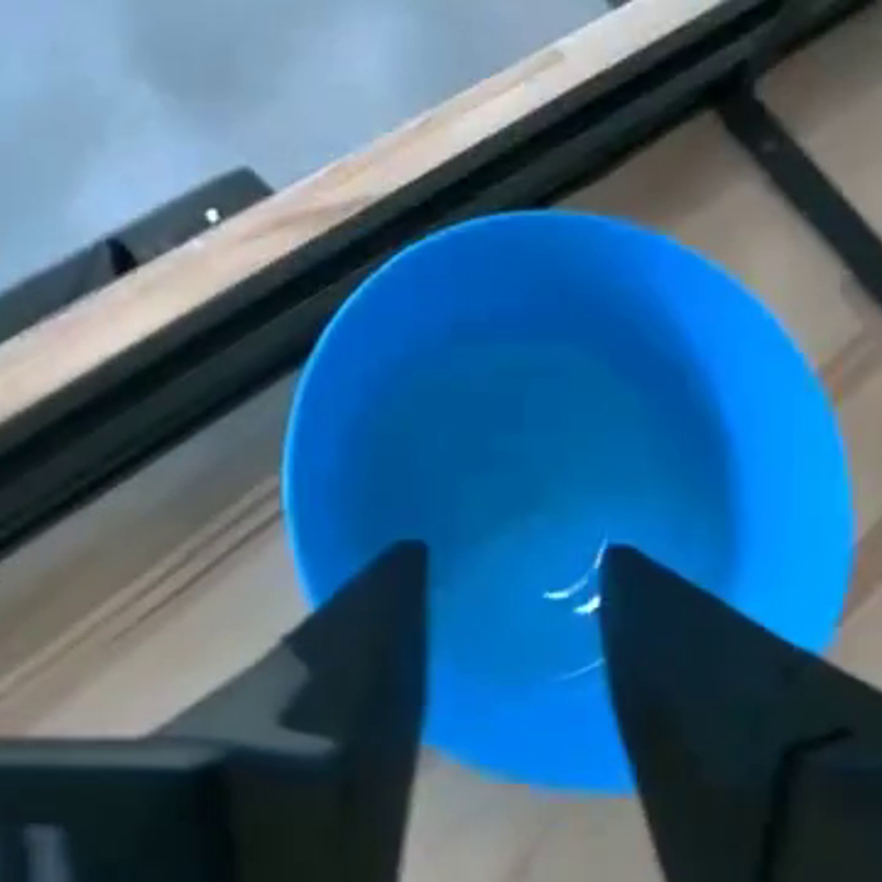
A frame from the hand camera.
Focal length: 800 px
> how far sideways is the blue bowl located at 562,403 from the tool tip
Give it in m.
0.017 m to the right
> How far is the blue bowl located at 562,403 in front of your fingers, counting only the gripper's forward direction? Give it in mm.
104 mm
